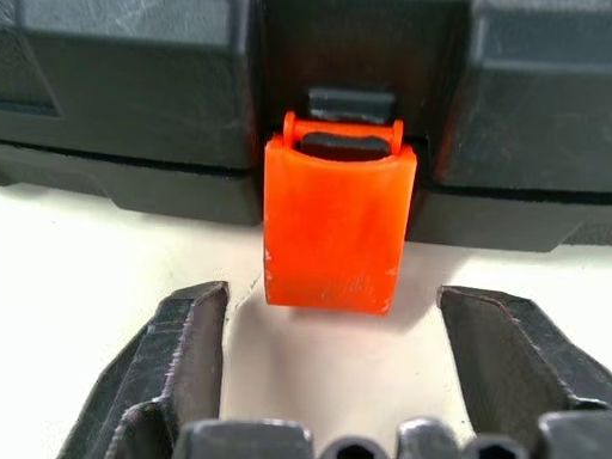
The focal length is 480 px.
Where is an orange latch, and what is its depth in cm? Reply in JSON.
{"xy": [336, 214], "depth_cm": 8.6}
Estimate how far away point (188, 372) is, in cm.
7.1
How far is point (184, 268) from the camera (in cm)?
12.0
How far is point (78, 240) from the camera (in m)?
0.125
